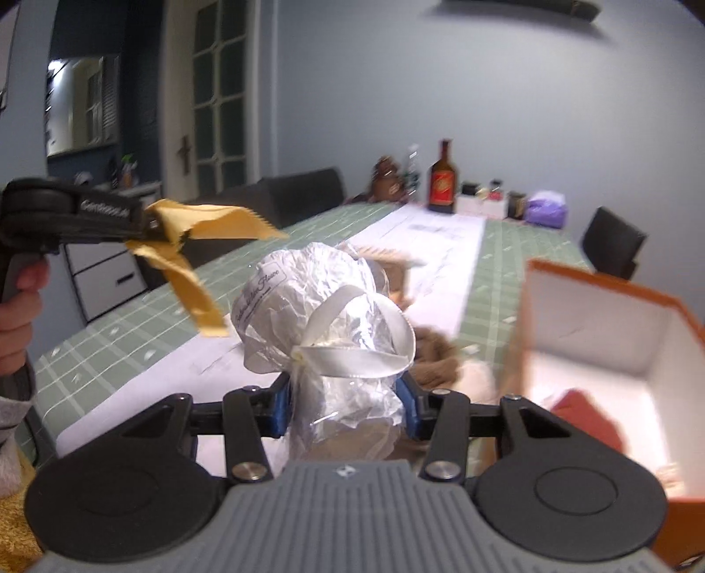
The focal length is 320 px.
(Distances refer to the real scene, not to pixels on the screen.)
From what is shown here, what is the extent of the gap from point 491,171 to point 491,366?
967 mm

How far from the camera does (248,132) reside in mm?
1396

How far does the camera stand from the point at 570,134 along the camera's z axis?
0.869 metres

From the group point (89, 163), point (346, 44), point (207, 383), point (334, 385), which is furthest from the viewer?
point (89, 163)

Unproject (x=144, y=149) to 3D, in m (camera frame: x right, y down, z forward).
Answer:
(-1.353, -0.982, 1.744)

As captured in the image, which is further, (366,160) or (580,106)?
(366,160)

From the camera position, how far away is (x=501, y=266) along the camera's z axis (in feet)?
2.064

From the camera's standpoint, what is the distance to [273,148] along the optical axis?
139.6 cm

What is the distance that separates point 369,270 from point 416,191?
3.707ft

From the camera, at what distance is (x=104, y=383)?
295 millimetres

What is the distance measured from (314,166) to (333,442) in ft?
4.576

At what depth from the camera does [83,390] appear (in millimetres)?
279

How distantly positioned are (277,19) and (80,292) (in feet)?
5.788

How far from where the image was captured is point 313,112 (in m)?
1.249

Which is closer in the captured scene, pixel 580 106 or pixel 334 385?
pixel 334 385

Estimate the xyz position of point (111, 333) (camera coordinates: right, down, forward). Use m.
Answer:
(-0.340, 0.053, 0.386)

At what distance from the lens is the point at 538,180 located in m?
0.996

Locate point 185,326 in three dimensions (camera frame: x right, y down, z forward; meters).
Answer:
(-0.221, 0.041, 0.412)

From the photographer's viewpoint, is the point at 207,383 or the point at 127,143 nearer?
the point at 207,383

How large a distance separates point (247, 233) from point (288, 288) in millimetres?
125

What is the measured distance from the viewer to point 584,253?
0.826 metres

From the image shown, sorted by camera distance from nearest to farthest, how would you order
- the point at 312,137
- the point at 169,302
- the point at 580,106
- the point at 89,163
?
the point at 169,302, the point at 580,106, the point at 312,137, the point at 89,163

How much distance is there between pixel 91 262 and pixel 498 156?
2069 mm
